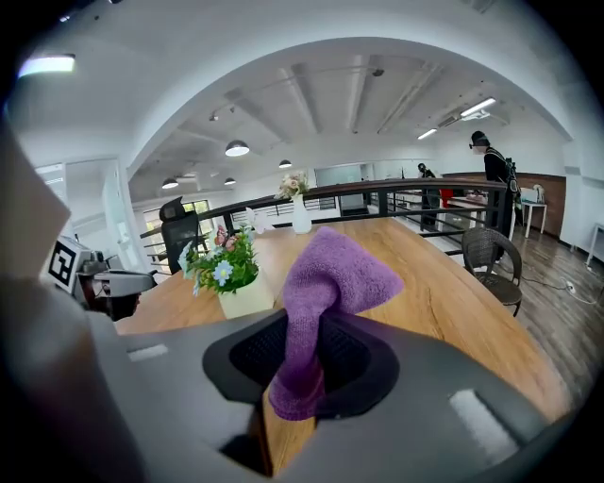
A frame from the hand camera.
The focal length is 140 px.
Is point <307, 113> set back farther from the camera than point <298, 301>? Yep
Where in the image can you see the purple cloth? <325, 292>
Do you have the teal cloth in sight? Nope
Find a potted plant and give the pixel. <230, 270>
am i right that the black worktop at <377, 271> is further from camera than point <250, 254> I can't tell, because I don't see any black worktop.
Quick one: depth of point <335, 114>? It's about 353 centimeters away.
